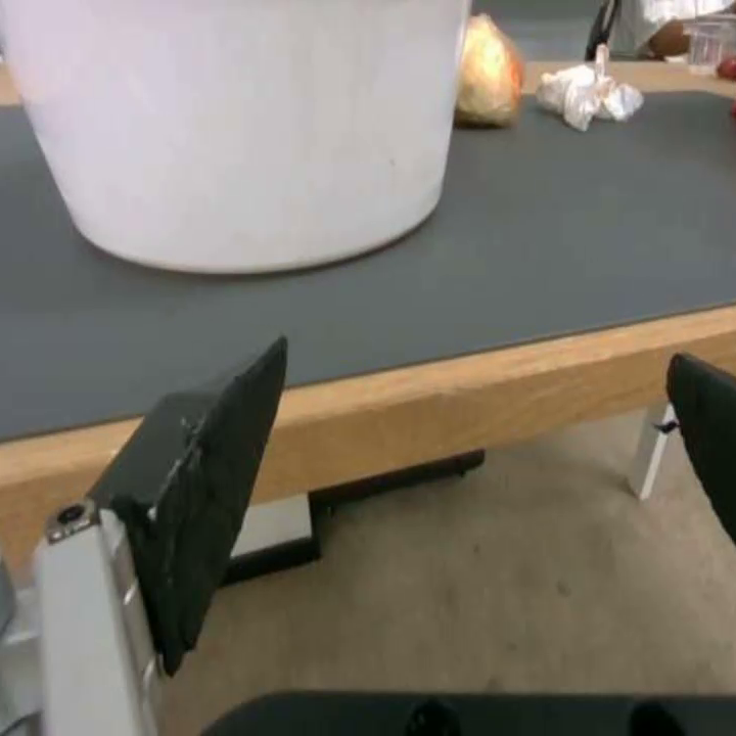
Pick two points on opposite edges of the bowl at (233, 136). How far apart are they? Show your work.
Actual size ≈ 17.2 cm
Edge pixels: (36, 136), (450, 136)
Apparent size = 450 - 36 = 414 px
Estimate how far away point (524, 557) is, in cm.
111.0
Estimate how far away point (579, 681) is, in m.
0.909
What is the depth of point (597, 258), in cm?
23.5
